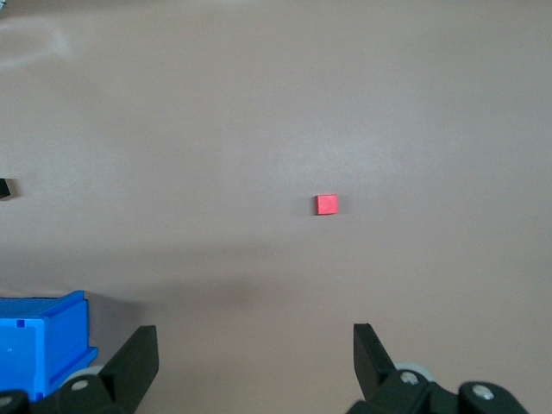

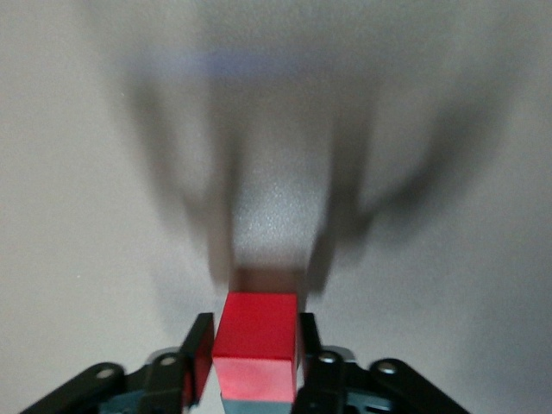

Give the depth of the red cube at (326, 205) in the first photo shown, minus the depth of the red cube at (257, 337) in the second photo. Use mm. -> 477 mm
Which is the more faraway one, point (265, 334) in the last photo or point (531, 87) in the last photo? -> point (265, 334) in the last photo
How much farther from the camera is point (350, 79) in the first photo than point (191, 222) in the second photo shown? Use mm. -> 478 mm
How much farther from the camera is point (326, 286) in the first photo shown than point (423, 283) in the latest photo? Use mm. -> 490 mm
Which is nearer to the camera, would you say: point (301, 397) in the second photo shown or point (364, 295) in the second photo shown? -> point (301, 397) in the second photo shown
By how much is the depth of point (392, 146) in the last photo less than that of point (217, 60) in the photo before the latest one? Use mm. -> 510 mm
